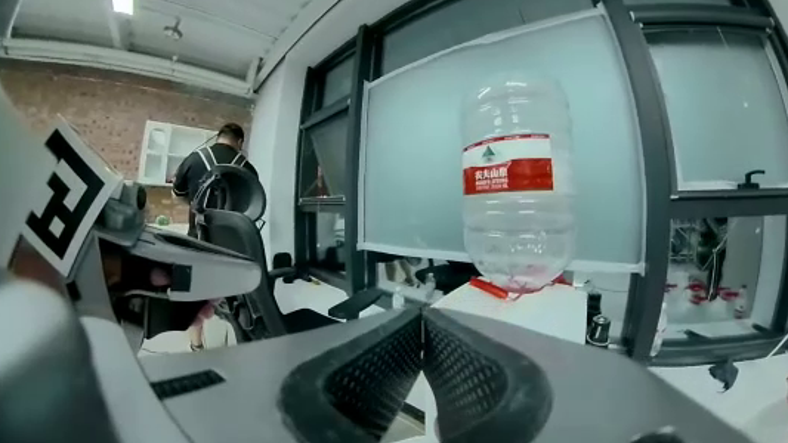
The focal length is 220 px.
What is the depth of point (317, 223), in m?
2.017
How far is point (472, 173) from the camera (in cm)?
41.9
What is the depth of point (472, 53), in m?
1.100
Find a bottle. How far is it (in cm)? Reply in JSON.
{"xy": [513, 197], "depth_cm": 35.9}
